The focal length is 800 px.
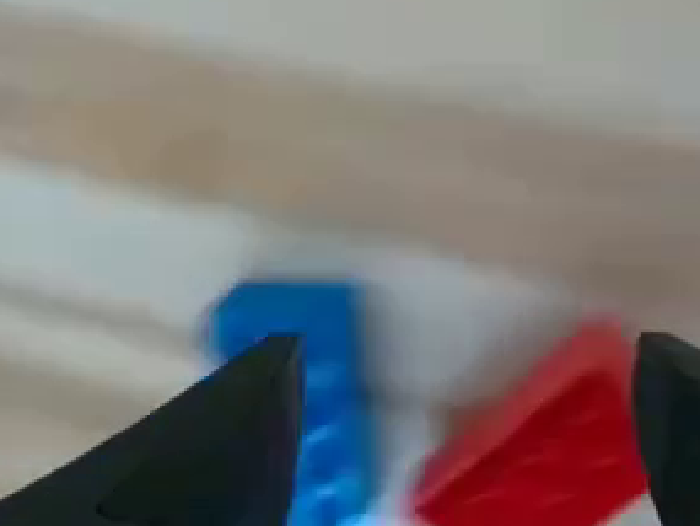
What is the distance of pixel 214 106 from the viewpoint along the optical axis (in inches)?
7.31

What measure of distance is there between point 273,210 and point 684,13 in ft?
0.33

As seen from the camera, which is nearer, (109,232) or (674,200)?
(674,200)

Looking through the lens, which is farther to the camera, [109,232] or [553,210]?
[109,232]

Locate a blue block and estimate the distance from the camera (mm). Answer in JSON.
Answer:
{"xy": [335, 414], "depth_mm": 195}

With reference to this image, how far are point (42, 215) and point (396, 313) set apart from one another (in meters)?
0.10

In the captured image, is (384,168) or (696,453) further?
(384,168)

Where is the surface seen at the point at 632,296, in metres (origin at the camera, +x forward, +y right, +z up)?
(0.176, 0.064, -0.007)

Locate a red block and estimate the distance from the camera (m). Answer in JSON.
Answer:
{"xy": [536, 455], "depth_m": 0.177}

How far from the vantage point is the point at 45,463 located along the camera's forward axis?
0.27m

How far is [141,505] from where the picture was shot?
2.48 inches

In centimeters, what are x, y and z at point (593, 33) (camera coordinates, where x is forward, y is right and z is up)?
(15.2, 4.8, 4.5)

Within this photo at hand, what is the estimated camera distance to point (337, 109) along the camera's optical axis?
176mm

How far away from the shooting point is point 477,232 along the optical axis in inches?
7.11

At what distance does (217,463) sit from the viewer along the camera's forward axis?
0.07 metres

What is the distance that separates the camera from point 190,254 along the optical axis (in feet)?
0.68

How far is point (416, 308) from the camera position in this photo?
0.20 metres

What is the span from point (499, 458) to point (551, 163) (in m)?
0.07

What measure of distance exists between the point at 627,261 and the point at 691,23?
0.173 ft
